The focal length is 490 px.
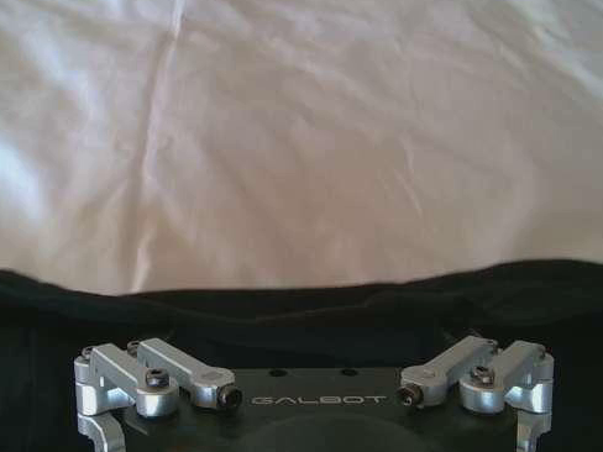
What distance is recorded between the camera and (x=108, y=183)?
0.29 meters

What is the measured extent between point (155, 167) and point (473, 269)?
20.0 centimetres

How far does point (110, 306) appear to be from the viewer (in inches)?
8.57

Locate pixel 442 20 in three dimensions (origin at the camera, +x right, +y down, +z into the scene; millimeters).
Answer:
(149, -218, 515)

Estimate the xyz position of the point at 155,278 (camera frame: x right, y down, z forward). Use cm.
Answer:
(-7.5, 2.7, 24.8)

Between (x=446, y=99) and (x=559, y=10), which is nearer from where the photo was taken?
(x=446, y=99)

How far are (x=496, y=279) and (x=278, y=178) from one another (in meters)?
0.14

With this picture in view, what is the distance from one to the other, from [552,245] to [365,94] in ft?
0.60

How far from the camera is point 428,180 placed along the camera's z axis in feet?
1.10

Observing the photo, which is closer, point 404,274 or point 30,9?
point 404,274

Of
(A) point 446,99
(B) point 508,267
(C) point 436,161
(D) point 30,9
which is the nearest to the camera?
(B) point 508,267

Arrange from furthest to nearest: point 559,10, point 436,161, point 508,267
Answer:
point 559,10, point 436,161, point 508,267

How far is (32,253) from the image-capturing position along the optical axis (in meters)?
0.26

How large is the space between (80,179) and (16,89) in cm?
13.4

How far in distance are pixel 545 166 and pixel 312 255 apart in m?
0.20

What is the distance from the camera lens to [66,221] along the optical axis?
270mm

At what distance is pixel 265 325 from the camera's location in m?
0.23

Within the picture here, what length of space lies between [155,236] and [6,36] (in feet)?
1.00

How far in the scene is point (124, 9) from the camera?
1.556 feet

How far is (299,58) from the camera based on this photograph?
43.0 centimetres

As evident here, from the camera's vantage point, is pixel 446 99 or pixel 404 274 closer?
pixel 404 274

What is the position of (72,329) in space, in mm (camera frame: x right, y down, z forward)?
(-104, 47, 216)

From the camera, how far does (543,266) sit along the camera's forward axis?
272mm
